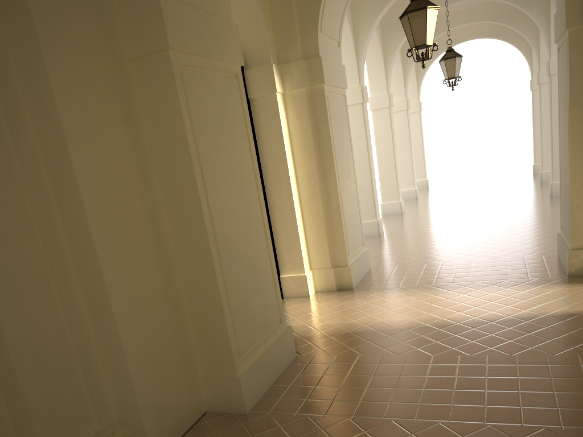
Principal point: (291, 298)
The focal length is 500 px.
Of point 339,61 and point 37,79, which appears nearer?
point 37,79

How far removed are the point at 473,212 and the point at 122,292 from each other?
13186 mm

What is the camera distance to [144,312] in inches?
181

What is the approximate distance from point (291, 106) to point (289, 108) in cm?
5

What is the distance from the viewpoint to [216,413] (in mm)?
5380

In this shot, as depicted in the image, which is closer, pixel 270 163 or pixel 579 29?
pixel 579 29

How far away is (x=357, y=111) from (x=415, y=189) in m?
8.24

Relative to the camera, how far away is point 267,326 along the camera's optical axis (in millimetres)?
5921

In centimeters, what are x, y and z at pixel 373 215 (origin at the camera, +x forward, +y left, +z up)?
(1397, -229, 230)

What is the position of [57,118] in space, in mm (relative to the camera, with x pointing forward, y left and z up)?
(3814, 1788, 1373)

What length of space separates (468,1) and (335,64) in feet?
29.7

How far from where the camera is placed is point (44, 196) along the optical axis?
158 inches

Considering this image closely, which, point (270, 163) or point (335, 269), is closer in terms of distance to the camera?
point (270, 163)

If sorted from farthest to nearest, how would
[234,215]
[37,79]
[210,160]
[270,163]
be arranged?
[270,163], [234,215], [210,160], [37,79]

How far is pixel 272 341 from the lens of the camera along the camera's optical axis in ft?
19.7

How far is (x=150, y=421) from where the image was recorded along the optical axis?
15.1 feet

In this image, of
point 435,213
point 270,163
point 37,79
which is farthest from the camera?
point 435,213

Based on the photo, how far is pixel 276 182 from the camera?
8.75m

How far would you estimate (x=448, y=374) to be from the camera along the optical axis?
212 inches

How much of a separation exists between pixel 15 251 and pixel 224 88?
273 centimetres

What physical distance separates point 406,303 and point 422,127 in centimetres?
1814

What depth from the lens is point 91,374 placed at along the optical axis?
4364 millimetres

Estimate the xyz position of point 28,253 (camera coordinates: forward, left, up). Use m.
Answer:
(3.88, 2.05, 0.35)
